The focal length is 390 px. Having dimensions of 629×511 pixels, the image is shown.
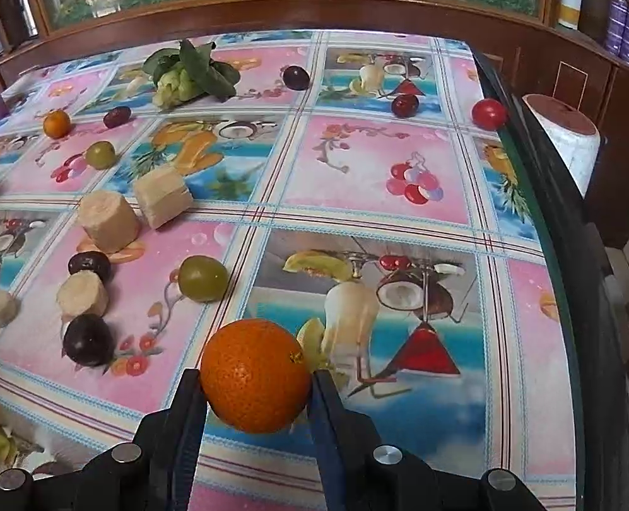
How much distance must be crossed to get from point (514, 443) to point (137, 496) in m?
0.154

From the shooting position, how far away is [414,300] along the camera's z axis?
0.195 m

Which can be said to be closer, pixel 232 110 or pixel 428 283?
pixel 428 283

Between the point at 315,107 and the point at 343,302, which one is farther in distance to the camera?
the point at 315,107

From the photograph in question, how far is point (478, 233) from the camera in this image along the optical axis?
0.229 meters

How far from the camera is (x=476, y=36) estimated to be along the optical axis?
3.228 ft

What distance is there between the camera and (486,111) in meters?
0.313

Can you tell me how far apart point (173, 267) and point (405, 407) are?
0.145 m

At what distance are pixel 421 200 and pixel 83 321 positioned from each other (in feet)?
0.701

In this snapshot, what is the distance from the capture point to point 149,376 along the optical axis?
0.539 ft

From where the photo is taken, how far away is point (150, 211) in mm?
214

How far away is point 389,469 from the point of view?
67mm

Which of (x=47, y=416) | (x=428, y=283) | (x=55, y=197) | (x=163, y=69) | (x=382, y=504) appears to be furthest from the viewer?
(x=163, y=69)

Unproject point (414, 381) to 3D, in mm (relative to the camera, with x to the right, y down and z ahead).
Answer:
(47, 55, 165)

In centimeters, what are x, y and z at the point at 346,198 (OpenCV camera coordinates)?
(2.1, -3.7, 25.1)

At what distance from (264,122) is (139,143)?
114 millimetres

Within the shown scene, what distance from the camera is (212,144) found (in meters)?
0.303

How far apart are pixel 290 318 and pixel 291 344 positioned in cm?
7.9

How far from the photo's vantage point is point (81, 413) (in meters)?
0.148

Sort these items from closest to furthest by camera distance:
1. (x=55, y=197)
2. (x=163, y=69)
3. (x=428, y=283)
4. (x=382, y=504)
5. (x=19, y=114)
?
(x=382, y=504) < (x=428, y=283) < (x=55, y=197) < (x=163, y=69) < (x=19, y=114)

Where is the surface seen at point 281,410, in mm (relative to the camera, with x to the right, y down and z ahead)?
(-8, 42, 99)

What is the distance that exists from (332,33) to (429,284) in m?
0.375

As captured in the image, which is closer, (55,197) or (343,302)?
(343,302)
